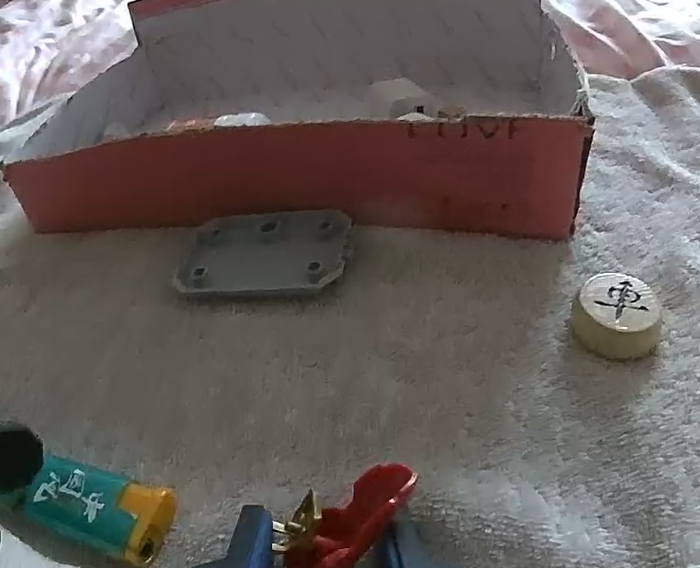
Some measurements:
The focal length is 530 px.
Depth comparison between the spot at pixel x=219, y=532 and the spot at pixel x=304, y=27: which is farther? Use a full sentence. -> Between the spot at pixel x=304, y=27 and the spot at pixel x=219, y=532, the one that lies farther from the camera is the spot at pixel x=304, y=27.
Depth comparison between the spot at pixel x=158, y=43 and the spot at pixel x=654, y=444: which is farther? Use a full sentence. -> Between the spot at pixel x=654, y=444 and the spot at pixel x=158, y=43, the one that lies farther from the camera is the spot at pixel x=158, y=43.
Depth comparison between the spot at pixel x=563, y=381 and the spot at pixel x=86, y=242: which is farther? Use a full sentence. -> Between the spot at pixel x=86, y=242 and the spot at pixel x=563, y=381, the one that lies farther from the camera is the spot at pixel x=86, y=242.
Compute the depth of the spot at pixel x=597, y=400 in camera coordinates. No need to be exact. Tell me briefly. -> The spot at pixel x=597, y=400 sits 0.14 m from the camera.
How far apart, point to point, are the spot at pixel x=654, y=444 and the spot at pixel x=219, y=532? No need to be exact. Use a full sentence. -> The distance of the spot at pixel x=654, y=444 from the spot at pixel x=219, y=532 is about 0.12 m.
